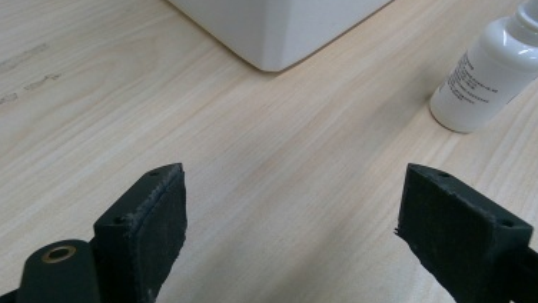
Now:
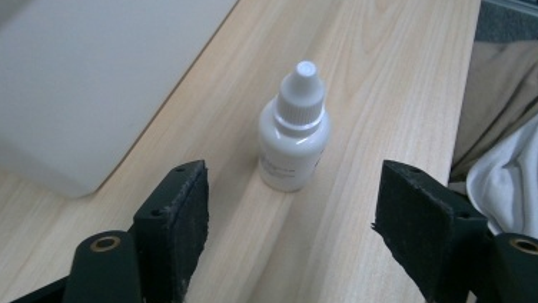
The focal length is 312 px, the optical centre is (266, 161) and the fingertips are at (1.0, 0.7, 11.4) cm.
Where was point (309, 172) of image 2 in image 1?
[501, 106]
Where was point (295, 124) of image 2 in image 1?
out of view
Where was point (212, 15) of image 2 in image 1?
out of view
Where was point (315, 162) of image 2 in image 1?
[518, 91]
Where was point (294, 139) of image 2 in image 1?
[522, 46]
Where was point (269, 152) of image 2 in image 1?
[482, 61]
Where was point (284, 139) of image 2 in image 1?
[509, 45]
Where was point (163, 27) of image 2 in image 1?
out of view
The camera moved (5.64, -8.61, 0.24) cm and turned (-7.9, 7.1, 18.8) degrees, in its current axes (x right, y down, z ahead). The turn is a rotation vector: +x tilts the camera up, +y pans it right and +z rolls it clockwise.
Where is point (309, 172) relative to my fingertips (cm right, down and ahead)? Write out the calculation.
In image 1: (501, 106)
Lens distortion: small
With the camera's turn undone = (501, 106) rotated by (7.9, -7.1, -18.8) degrees = (420, 1)
Shift in y = 1 - 172 = -171 px
Pixels from centre = 1 - 161 = -160 px
Depth = (focal length * move down - pixels from centre * move ahead) / shift = (312 * (-8.61) - (-160) * 0.24) / (-171) = (-2686.32 - (-38.4)) / (-171) = -2647.92 / (-171) = 15.5 cm
Right of the camera = (x - centre x) * depth / focal length = (309 - 266) * 15.5 / 312 = 2.1 cm
Down from the camera = (y - centre y) * depth / focal length = (172 - 161) * 15.5 / 312 = 0.5 cm
From the fingertips = (right, down, depth) - fingertips = (2.1, 0.5, 15.5) - (1.0, 0.7, 11.4) = (1.1, -0.2, 4.1) cm
If I closed now, would that point be between the fingertips? no
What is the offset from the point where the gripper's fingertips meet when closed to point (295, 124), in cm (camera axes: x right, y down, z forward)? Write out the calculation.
In image 1: out of view, so can't triangulate
Estimated depth: about 11.9 cm
Right of the camera = (x - centre x) * depth / focal length = (295 - 266) * 11.9 / 312 = 1.1 cm
Down from the camera = (y - centre y) * depth / focal length = (124 - 161) * 11.9 / 312 = -1.4 cm
From the fingertips = (right, down, depth) - fingertips = (1.1, -1.4, 11.9) - (1.0, 0.7, 11.4) = (0.1, -2.1, 0.5) cm
If I closed now, would that point be between the fingertips? no
